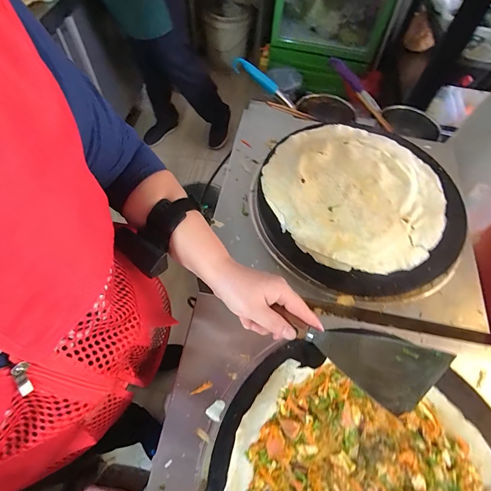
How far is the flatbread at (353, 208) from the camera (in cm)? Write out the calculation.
Edges: (264, 197), (446, 198)
Actual span ≈ 34.6 cm
Apparent span = sqrt((446 - 264)^2 + (198 - 197)^2) = 182 px
Focal length ≈ 310 px
Distance from the camera = focal length * actual span / apparent span = 310 * 34.6 / 182 = 58.9 cm
